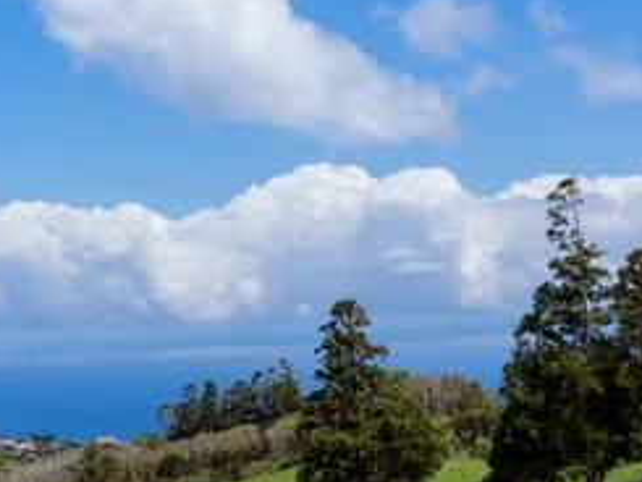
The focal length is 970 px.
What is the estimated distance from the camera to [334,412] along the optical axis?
95.8ft

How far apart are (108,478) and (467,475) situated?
18.6 m

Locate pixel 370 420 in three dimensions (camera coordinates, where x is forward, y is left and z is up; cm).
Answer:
(2830, -144, -530)

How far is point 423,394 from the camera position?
6644 cm

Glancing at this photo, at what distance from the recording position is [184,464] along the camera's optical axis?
68.8 m

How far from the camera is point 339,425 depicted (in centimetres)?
2890

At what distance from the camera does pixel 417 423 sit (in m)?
28.4

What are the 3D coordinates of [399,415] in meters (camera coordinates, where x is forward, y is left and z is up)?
(28.63, -2.31, -5.19)

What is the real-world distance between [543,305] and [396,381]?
5296mm

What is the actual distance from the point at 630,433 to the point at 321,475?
31.9 ft

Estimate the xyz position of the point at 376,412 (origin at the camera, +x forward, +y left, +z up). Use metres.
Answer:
(29.09, -1.64, -5.20)

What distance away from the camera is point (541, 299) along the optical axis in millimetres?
31594

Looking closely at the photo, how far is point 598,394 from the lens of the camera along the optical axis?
29535mm

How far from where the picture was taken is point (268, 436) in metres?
68.8

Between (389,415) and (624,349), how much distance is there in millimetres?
7628

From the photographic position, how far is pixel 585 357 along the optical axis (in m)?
30.7

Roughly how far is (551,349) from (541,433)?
263cm
